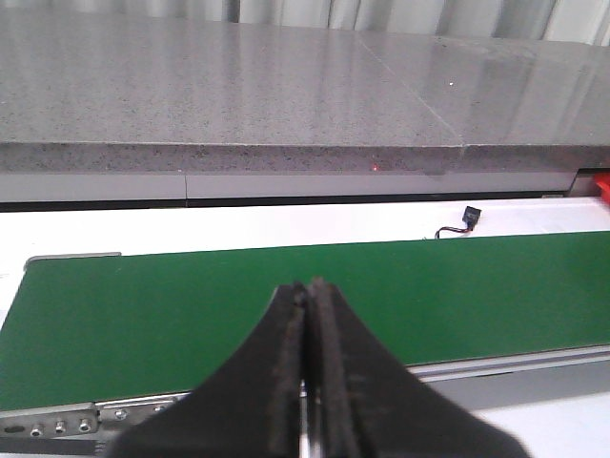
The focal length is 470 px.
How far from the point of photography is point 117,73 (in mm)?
740

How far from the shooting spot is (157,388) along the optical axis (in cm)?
32.4

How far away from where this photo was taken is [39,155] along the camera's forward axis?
0.55m

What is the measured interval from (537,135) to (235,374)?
2.403 ft

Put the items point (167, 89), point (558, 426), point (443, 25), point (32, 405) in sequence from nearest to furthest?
point (32, 405)
point (558, 426)
point (167, 89)
point (443, 25)

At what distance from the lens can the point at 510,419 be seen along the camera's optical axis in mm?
410

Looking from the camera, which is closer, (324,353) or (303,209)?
(324,353)

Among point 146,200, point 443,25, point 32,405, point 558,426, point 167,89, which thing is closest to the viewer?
point 32,405

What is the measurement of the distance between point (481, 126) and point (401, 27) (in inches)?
23.69

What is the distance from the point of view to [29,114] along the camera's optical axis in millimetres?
591

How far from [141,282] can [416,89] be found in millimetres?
611

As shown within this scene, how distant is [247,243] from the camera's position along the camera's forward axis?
1.875 ft

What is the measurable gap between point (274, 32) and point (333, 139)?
21.52 inches

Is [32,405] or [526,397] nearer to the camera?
[32,405]

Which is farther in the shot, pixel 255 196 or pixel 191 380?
pixel 255 196

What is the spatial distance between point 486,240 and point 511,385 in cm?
14.4

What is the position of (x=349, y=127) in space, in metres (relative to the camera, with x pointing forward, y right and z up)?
(0.663, 0.062, 0.114)

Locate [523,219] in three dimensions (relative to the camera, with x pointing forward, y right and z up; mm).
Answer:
(679, 315, -17)

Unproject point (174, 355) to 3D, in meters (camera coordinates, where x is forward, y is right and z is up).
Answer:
(0.348, -0.097, -0.109)

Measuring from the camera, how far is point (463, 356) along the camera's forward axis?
0.37 m

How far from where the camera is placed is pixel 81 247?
1.763 ft

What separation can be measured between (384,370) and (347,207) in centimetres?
58.7

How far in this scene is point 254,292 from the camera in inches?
16.09
